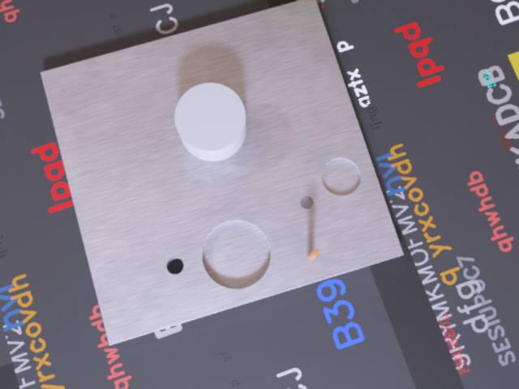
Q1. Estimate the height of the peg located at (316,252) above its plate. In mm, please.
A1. 37

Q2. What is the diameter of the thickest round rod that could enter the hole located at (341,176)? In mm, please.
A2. 27

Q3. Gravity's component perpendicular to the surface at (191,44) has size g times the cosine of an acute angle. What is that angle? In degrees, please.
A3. 0

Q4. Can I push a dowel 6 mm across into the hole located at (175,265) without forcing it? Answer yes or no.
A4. Yes

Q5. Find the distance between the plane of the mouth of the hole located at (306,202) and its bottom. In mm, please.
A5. 7

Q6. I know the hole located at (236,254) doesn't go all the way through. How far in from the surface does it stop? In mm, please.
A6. 7

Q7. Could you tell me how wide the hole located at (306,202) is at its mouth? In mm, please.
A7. 9

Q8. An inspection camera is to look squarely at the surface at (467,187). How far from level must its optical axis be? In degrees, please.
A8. 90

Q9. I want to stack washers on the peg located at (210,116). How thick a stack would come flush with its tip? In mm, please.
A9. 29

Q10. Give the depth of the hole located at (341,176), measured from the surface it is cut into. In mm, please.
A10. 3

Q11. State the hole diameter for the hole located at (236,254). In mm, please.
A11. 47

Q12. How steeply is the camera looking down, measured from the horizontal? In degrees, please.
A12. 80

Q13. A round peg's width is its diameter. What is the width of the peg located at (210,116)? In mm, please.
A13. 47

